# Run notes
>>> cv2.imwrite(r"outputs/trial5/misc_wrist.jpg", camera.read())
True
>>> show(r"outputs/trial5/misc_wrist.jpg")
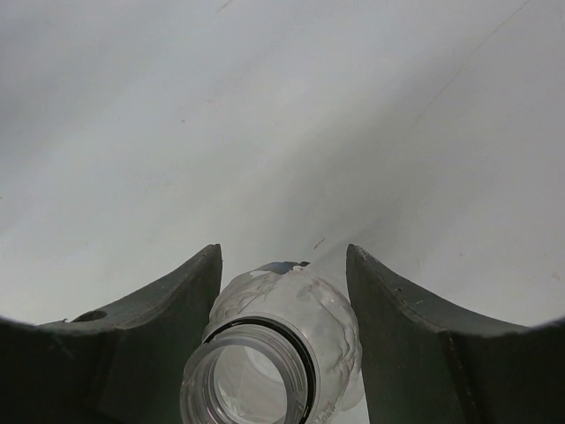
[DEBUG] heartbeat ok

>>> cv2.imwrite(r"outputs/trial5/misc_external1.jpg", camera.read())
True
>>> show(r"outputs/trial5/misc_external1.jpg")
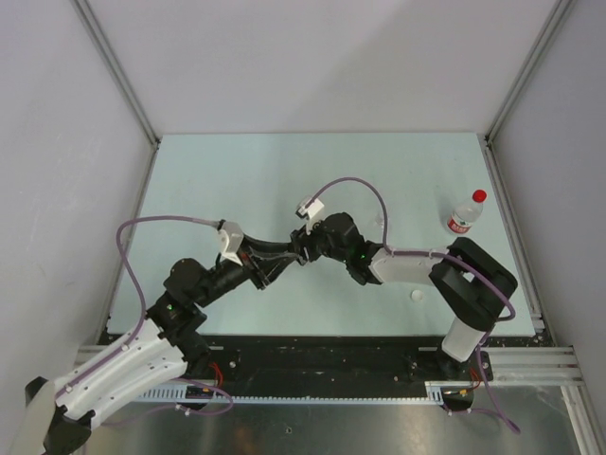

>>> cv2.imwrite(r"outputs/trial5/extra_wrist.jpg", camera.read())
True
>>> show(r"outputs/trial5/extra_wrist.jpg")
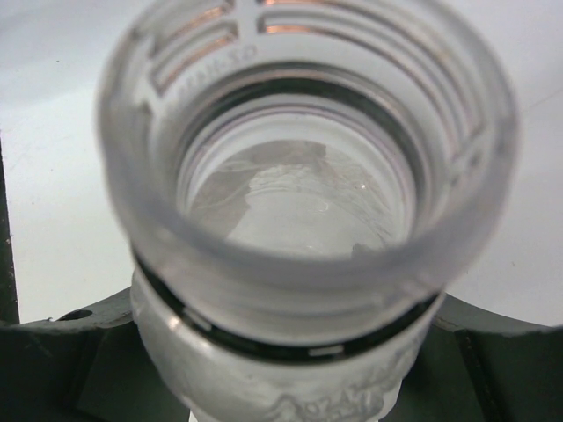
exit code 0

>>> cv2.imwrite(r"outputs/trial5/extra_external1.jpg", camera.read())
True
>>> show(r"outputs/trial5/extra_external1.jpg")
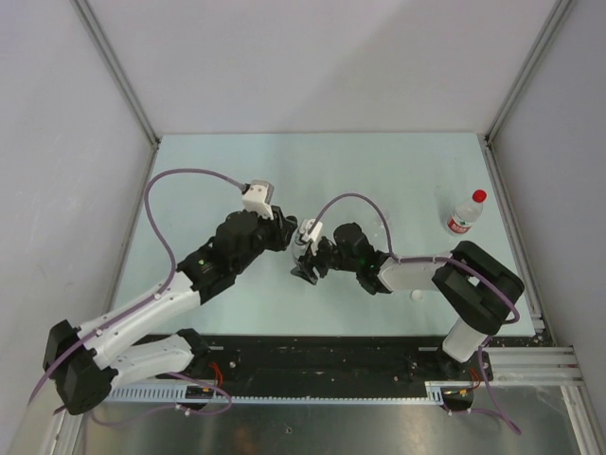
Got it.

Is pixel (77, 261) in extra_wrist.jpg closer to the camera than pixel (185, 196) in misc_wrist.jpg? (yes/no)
yes

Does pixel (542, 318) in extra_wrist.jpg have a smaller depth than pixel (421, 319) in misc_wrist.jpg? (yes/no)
no

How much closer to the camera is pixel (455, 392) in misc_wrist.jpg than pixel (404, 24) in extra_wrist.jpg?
20.6 centimeters

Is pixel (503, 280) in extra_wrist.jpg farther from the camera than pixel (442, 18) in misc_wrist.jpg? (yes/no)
no

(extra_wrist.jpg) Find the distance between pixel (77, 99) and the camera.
around 26.2 centimeters

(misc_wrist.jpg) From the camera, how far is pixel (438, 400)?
around 6.5 centimeters

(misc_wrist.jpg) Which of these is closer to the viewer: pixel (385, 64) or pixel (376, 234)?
pixel (376, 234)

